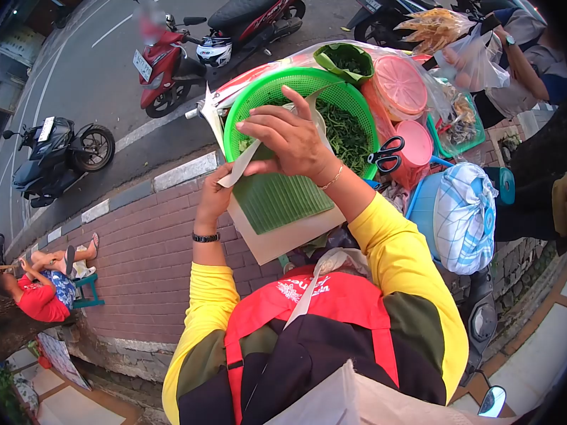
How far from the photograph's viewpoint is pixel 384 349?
17.2 centimetres

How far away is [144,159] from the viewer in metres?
1.703

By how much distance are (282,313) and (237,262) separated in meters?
1.224

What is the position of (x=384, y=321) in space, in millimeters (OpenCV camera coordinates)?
(117, 124, 206)

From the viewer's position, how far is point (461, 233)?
35.6cm

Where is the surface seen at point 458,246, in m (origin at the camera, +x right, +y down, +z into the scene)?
(0.389, 0.075, 0.361)

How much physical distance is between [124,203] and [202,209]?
67.47 inches

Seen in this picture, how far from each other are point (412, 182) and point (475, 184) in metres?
0.182

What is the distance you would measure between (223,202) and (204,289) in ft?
0.599

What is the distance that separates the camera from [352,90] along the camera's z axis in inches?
18.84

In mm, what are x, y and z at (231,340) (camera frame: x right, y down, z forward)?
(-67, 171, 248)

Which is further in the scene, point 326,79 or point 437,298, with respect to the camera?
point 326,79

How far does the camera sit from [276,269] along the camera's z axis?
1405 millimetres

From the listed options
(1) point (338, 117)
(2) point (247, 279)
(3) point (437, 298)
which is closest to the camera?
(3) point (437, 298)

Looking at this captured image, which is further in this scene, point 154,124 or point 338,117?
point 154,124

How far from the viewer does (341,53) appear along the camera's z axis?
46.6 cm

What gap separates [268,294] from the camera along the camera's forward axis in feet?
0.992

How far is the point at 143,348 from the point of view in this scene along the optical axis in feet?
4.844

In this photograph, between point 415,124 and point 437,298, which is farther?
point 415,124

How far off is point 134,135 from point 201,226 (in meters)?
1.979

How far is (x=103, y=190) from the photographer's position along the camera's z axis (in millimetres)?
1791

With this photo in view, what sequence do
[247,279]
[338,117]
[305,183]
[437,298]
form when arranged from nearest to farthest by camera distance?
[437,298], [305,183], [338,117], [247,279]

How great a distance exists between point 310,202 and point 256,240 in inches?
5.75
